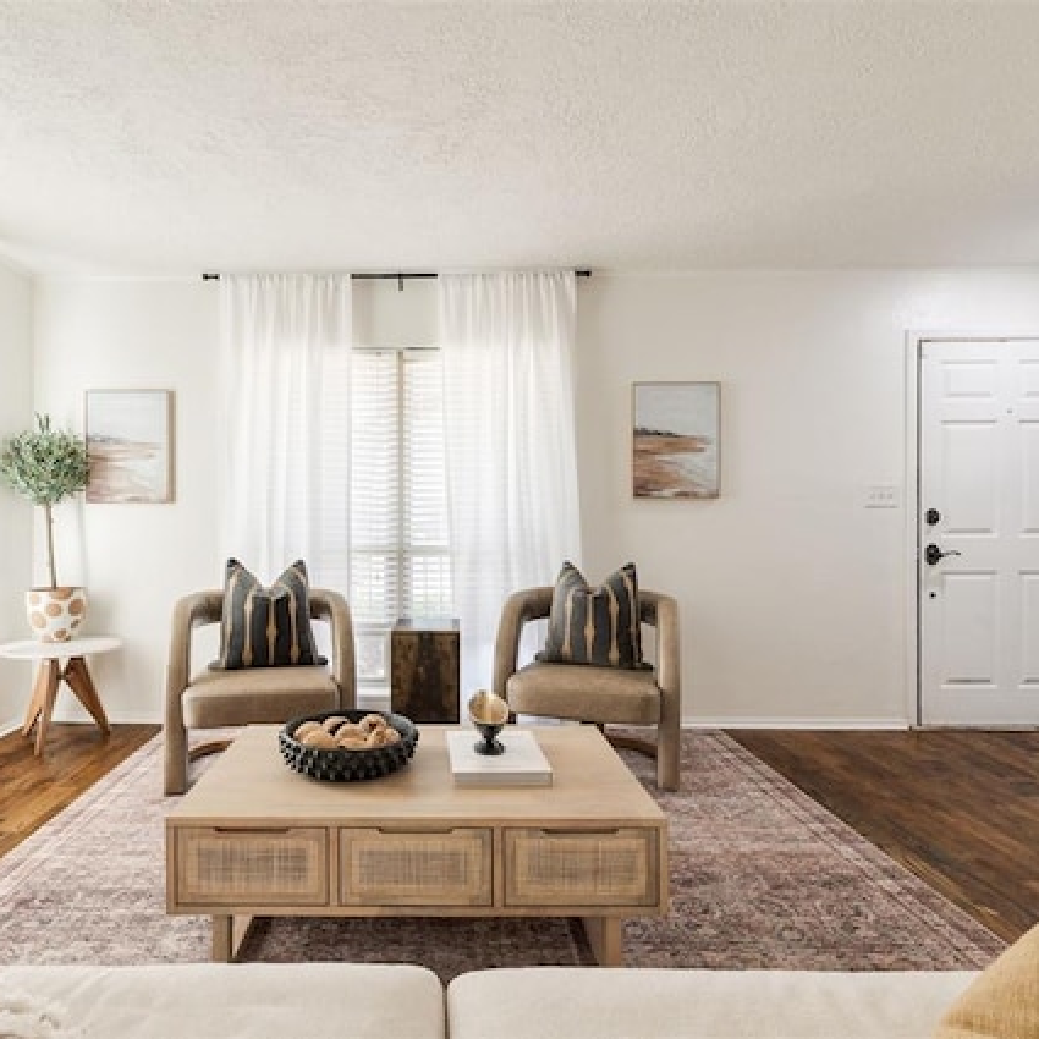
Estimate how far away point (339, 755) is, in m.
2.095
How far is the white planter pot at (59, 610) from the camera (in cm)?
392.2
